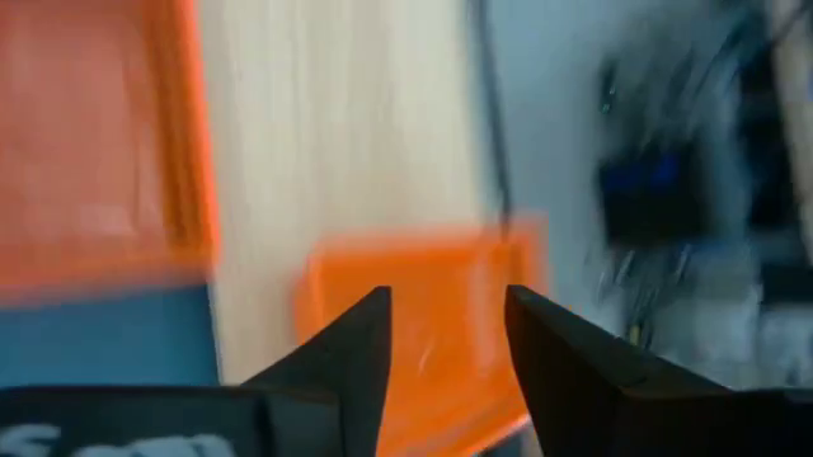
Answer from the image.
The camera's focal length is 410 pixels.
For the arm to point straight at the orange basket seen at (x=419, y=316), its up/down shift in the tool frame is 0.10 meters down.
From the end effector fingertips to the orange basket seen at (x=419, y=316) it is 0.18 meters.
